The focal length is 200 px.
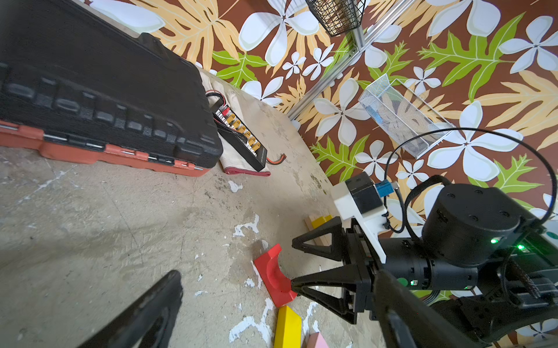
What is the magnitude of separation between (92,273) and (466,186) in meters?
0.340

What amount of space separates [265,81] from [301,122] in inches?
12.13

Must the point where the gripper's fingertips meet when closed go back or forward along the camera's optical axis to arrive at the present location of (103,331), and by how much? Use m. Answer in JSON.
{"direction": "back", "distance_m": 0.034}

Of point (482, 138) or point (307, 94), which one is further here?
point (307, 94)

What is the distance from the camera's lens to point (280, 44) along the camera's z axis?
60.3 cm

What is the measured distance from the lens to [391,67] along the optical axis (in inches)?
29.41

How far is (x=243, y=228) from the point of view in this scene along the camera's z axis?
281mm

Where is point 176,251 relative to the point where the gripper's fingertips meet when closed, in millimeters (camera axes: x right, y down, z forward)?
(-100, 24, 100)

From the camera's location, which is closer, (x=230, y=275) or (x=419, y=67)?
(x=230, y=275)

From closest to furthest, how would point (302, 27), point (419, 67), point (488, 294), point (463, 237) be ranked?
point (463, 237), point (488, 294), point (302, 27), point (419, 67)

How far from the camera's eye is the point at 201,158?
0.758 feet

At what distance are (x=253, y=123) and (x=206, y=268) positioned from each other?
0.399 meters

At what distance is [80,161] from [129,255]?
0.090 metres

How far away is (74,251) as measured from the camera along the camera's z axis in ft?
0.466

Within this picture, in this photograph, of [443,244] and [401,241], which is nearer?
[443,244]

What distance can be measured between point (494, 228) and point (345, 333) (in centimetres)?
26.5

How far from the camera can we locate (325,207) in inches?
22.76

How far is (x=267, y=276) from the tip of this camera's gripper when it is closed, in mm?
174

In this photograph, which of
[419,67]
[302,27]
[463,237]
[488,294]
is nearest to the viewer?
[463,237]

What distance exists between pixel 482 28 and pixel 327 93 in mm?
508

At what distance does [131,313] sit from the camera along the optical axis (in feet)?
0.219

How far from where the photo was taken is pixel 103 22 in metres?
0.215

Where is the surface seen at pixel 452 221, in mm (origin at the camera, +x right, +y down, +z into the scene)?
(163, 44, 182)

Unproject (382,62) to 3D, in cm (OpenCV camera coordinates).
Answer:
(40.9, -40.0, 76.3)

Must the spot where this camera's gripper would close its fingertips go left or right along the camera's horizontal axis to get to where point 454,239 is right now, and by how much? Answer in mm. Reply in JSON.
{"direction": "right", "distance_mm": 169}

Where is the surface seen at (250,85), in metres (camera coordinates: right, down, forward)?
(-0.092, -0.277, 0.668)

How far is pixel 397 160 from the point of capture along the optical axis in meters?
0.731
